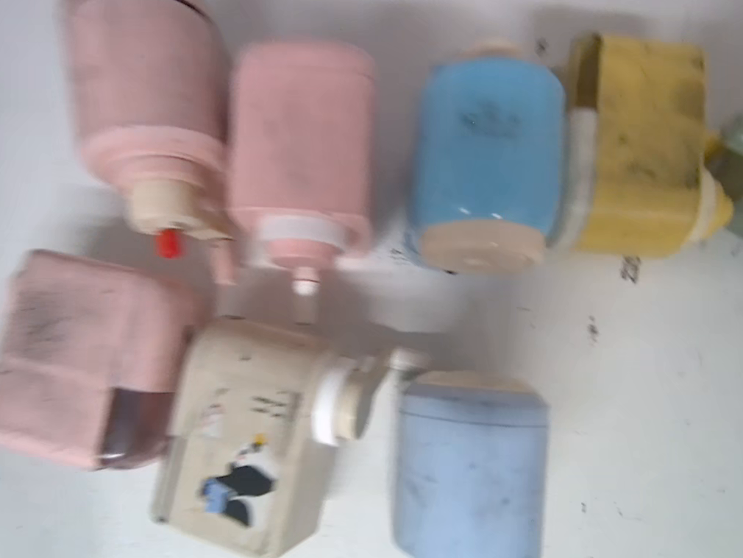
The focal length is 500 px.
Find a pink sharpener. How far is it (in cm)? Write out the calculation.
Pixel: (98, 328)
Opposite edges: (1, 341), (176, 386)
Size in pixels = sqrt((176 - 1)^2 + (386 - 341)^2) = 181 px
True size ≈ 7.0 cm
Distance = focal length * true size / size in pixels = 500 * 7.0 / 181 = 19.3 cm
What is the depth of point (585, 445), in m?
0.251
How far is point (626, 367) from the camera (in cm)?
25.4
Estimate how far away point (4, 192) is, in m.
0.254
